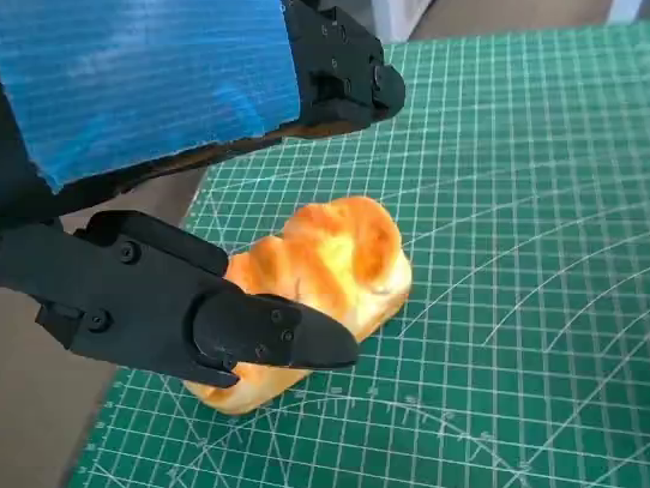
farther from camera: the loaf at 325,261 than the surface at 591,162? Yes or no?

No

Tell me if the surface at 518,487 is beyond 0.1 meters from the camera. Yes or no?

Yes

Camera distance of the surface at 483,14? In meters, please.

~1.205 meters

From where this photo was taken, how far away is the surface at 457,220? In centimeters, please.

~24.2 centimeters

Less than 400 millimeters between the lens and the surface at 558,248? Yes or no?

Yes

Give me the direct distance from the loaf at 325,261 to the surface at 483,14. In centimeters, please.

~124.3 centimeters

